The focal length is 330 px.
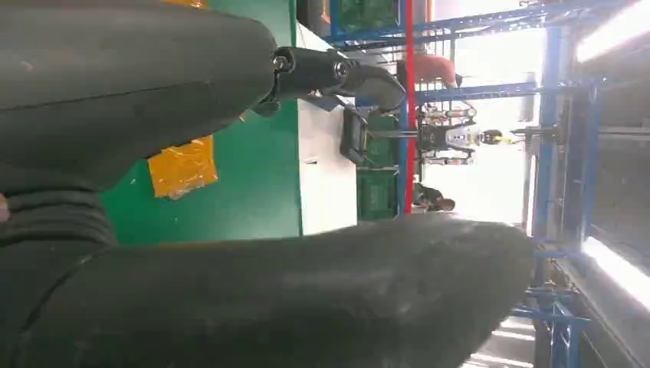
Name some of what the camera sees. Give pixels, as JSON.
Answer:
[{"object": "sheet", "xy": [182, 165]}]

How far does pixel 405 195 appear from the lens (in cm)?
227.2

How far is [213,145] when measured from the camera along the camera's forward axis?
0.537 m
